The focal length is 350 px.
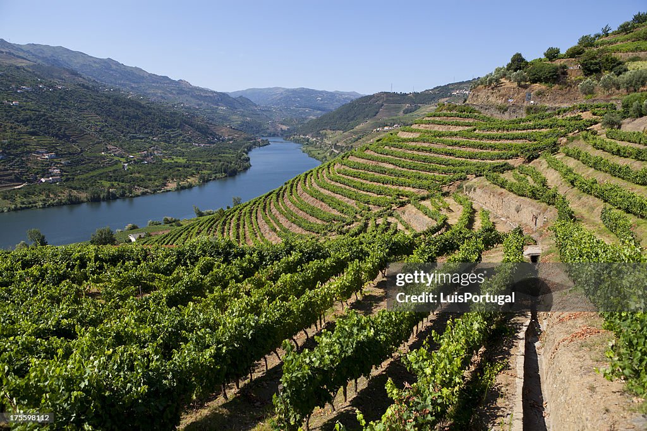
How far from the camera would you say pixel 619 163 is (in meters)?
31.0

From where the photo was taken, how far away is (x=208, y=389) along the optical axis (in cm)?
1281

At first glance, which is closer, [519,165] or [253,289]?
[253,289]

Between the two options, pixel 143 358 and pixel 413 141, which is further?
pixel 413 141

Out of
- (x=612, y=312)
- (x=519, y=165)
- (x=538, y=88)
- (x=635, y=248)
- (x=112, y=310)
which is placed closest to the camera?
(x=612, y=312)

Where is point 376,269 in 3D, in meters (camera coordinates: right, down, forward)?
(3.86, 3.93, 25.69)

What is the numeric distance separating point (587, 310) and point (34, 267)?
37.4 m

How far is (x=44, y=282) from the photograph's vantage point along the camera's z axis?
89.8ft

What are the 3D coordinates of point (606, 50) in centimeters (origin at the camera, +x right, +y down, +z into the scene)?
(5149, -3014, 6391)

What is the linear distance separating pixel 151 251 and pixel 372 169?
39.1 metres

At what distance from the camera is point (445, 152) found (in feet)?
189

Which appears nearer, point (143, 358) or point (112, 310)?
point (143, 358)

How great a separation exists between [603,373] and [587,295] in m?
5.98

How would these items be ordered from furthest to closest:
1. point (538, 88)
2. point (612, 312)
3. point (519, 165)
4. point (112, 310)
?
point (538, 88) → point (519, 165) → point (112, 310) → point (612, 312)

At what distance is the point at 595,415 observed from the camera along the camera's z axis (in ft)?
30.1

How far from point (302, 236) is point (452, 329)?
112ft

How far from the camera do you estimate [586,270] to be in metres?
15.2

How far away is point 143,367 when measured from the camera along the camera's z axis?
11805mm

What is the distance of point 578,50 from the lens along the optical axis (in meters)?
67.1

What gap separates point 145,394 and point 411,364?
915 centimetres

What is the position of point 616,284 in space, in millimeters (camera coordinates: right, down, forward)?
(11174, 2628, 13391)

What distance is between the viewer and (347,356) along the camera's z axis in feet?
42.4

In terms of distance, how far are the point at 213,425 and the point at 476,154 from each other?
51638mm
